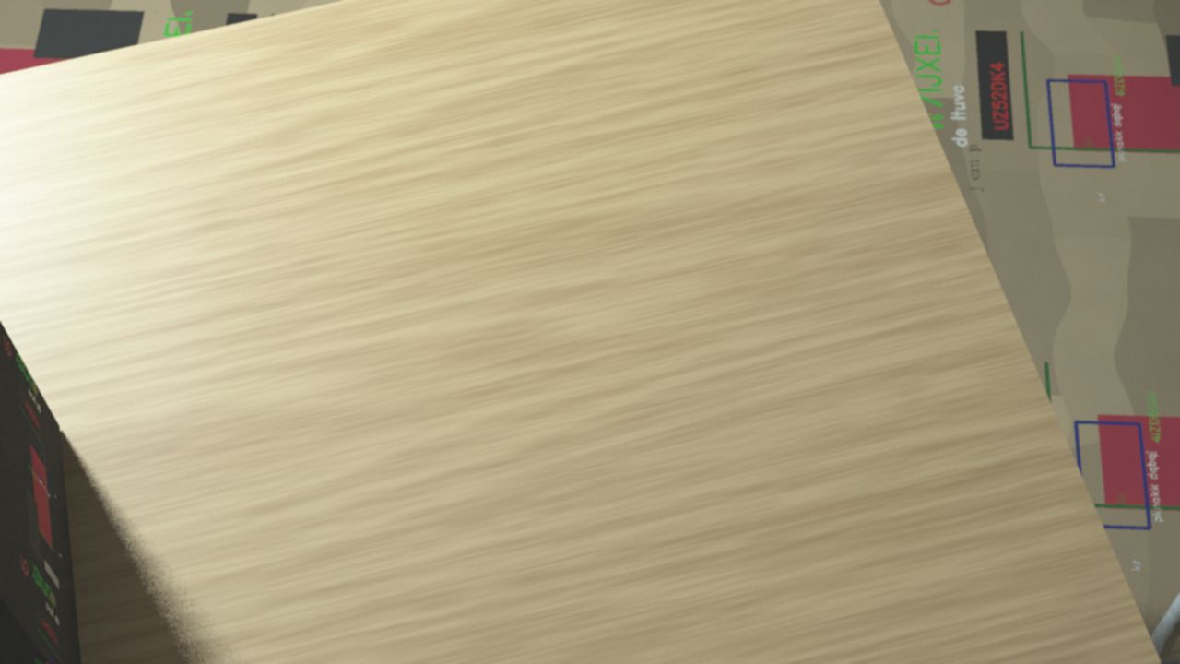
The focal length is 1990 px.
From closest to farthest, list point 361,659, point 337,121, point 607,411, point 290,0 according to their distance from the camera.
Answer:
point 361,659
point 607,411
point 337,121
point 290,0

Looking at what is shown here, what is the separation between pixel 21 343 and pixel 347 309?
0.276 feet

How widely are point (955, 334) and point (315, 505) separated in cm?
16.7

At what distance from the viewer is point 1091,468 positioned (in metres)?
1.011

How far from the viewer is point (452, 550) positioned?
481 millimetres

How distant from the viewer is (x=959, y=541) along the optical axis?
1.570ft

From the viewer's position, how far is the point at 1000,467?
488mm

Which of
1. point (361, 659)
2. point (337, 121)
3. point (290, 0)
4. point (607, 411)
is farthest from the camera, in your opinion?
point (290, 0)

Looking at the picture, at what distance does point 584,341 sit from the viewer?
20.02 inches

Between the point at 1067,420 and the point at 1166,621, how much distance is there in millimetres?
118

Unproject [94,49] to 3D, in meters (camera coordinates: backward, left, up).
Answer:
(-1.160, 0.290, 0.165)

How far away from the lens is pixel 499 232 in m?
0.526

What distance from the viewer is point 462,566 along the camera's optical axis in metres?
0.478

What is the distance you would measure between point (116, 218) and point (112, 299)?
0.025 meters

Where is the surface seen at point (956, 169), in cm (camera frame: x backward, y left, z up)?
(-110.4, -20.4, 9.0)

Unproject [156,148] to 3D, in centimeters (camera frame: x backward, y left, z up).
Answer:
(-54.2, 11.8, 5.0)

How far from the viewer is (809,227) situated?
0.524m

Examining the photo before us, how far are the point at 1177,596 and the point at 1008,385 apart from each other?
0.518 metres

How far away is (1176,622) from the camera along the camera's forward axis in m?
0.963

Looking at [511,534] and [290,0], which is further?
[290,0]

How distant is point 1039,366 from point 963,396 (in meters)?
0.561

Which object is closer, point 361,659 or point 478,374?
point 361,659

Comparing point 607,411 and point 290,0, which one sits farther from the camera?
point 290,0
